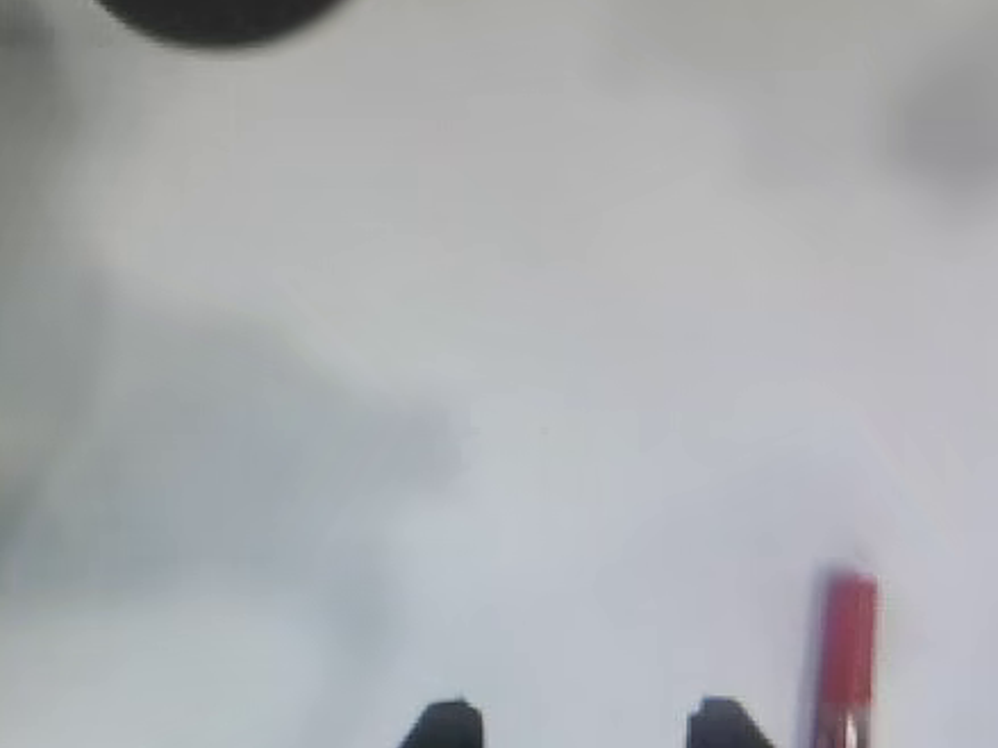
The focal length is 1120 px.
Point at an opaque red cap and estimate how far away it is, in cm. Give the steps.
Position in the image: (849, 617)
Edges: (844, 706), (851, 575)
Size in the image = √((851 − 844)² + (706 − 575)²) = 131 px
Physical size ≈ 3.2 cm
Distance from the camera = focal length × physical size ÷ size in the image = 1120 × 3.2 ÷ 131 = 27.4 cm
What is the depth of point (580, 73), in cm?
28.0
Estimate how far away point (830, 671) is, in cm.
27.5
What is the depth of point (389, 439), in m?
0.274
